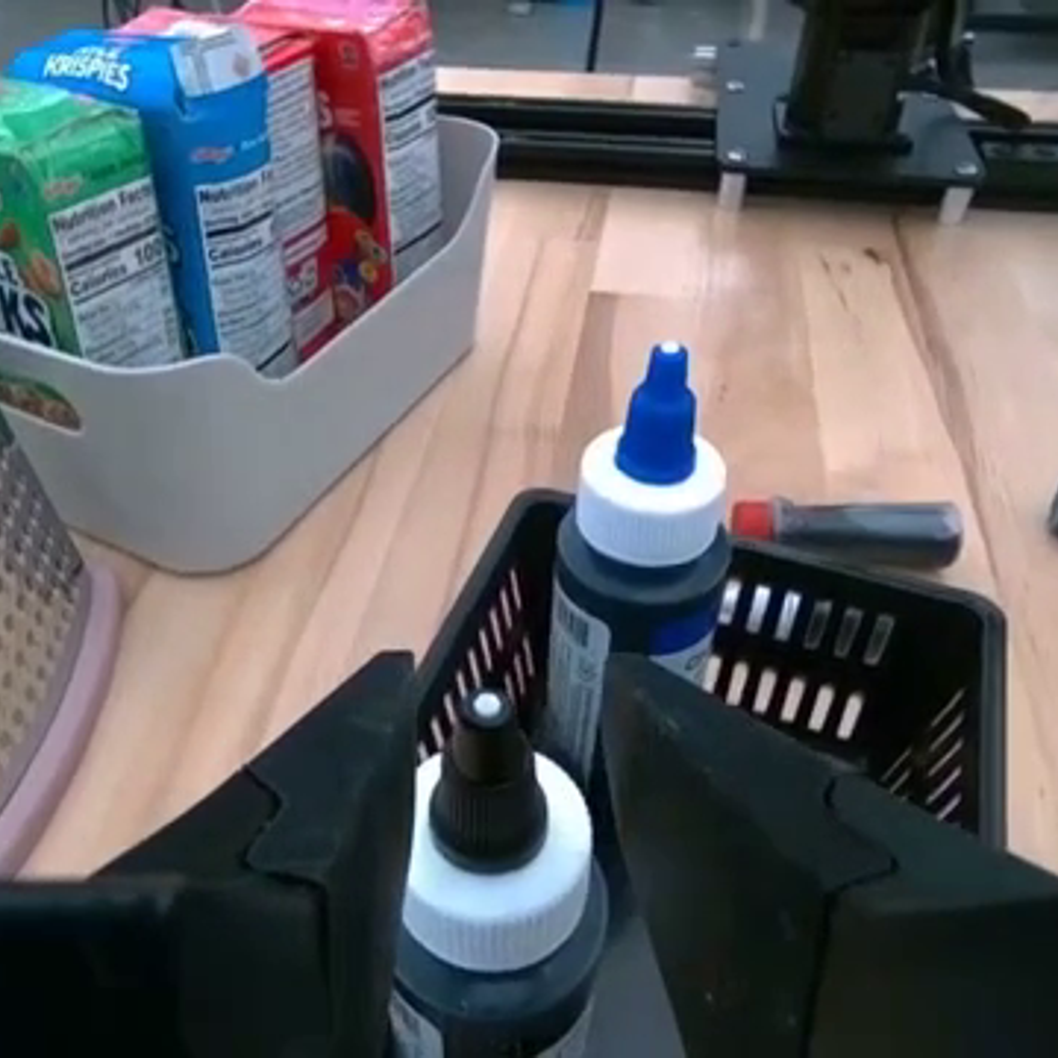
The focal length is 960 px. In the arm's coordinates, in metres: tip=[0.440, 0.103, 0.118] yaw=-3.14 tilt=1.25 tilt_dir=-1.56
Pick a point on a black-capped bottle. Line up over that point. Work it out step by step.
Black-capped bottle: at (489, 865)
Going straight down, the gripper lands at: (514, 760)
Error right in the picture ~ -0.003 m
Error up in the picture ~ -0.005 m
Picture right, in the arm's axes = (cos(yaw), sin(yaw)) = (cos(-3.14), sin(-3.14)) = (-1.000, -0.002)
Picture up, in the arm's axes = (-sin(yaw), cos(yaw)) = (0.002, -1.000)
Move = error right * picture right + error up * picture up = -0.003 * (-1.000, -0.002) + (-0.005) * (0.002, -1.000) = (0.003, 0.005) m
Goal = tip + move = (0.440, 0.103) + (0.003, 0.005) = (0.443, 0.108) m
Distance to move = sqrt(0.003**2 + 0.005**2) = 0.006 m
Lined up before moving (within 0.02 m)? 0.006 < 0.02, so yes
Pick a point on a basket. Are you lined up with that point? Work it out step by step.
Basket: at (862, 636)
Going straight down, the gripper lands at: (514, 760)
Error right in the picture ~ 0.090 m
Error up in the picture ~ 0.088 m
Picture right, in the arm's axes = (cos(yaw), sin(yaw)) = (cos(-3.14), sin(-3.14)) = (-1.000, -0.002)
Picture up, in the arm's axes = (-sin(yaw), cos(yaw)) = (0.002, -1.000)
Move = error right * picture right + error up * picture up = 0.090 * (-1.000, -0.002) + 0.088 * (0.002, -1.000) = (-0.090, -0.088) m
Goal = tip + move = (0.440, 0.103) + (-0.090, -0.088) = (0.350, 0.015) m
Distance to move = sqrt((-0.090)**2 + (-0.088)**2) = 0.126 m
Lined up (within 0.02 m)? 0.126 >= 0.02, so no
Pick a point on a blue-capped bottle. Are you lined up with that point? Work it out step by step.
Blue-capped bottle: at (648, 559)
Going straight down, the gripper lands at: (514, 760)
Error right in the picture ~ 0.030 m
Error up in the picture ~ 0.062 m
Picture right, in the arm's axes = (cos(yaw), sin(yaw)) = (cos(-3.14), sin(-3.14)) = (-1.000, -0.002)
Picture up, in the arm's axes = (-sin(yaw), cos(yaw)) = (0.002, -1.000)
Move = error right * picture right + error up * picture up = 0.030 * (-1.000, -0.002) + 0.062 * (0.002, -1.000) = (-0.030, -0.062) m
Goal = tip + move = (0.440, 0.103) + (-0.030, -0.062) = (0.410, 0.041) m
Distance to move = sqrt((-0.030)**2 + (-0.062)**2) = 0.069 m
Lined up (within 0.02 m)? 0.069 >= 0.02, so no
